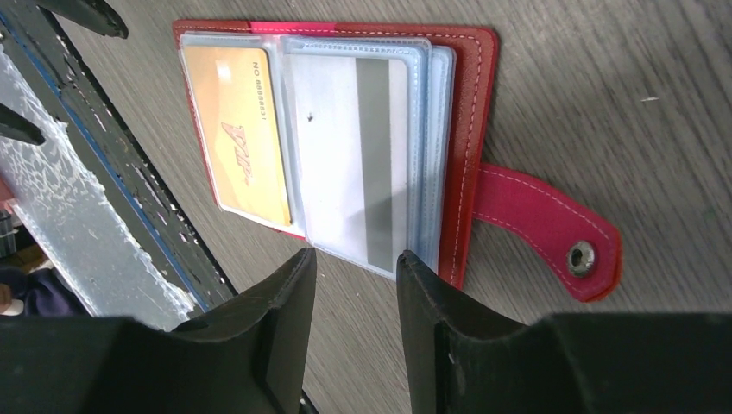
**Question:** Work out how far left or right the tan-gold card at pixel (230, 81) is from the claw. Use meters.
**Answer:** 0.056 m to the left

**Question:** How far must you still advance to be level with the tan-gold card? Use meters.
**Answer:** 0.070 m

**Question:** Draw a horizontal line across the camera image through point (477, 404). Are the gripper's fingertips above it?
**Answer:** yes

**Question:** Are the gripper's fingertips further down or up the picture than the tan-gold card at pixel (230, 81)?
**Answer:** down

